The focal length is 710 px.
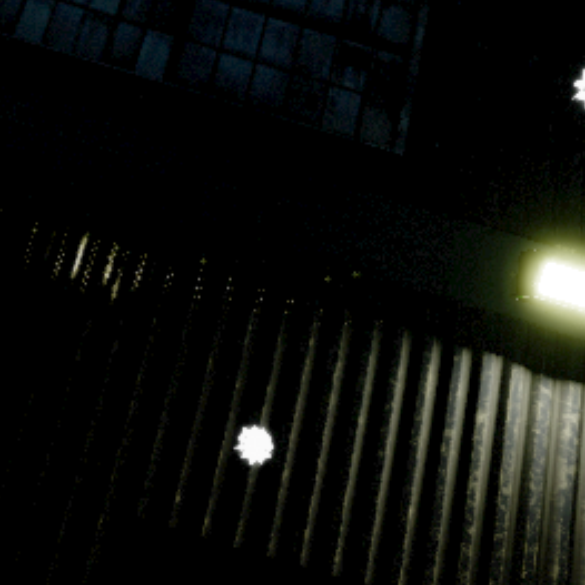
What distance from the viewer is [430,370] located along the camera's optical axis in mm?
4198

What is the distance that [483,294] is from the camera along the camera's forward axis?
4.35m

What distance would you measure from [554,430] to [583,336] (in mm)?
550

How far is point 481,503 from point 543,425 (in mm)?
549

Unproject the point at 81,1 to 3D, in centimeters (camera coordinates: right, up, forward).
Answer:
(-129, 179, 401)

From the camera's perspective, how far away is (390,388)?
4.12 m

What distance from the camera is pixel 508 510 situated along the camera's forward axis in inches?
166

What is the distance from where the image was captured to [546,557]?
4.24 metres

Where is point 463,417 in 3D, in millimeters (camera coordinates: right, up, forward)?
(837, -605, 4218)

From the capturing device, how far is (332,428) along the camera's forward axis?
3.99 metres

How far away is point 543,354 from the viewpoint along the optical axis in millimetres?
4406

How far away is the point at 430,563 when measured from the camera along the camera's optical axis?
4054 mm

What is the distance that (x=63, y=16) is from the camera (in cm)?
396

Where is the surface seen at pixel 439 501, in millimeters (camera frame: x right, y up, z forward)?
(676, -1008, 4113)
